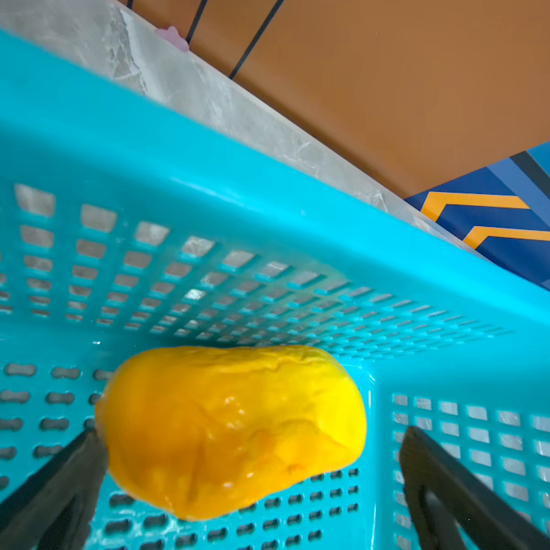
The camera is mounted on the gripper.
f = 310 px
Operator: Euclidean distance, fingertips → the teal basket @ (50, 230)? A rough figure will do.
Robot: 8 centimeters
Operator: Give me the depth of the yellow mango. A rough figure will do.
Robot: 10 centimeters
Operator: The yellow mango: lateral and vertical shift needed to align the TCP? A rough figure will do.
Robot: left by 1 centimeter, up by 0 centimeters
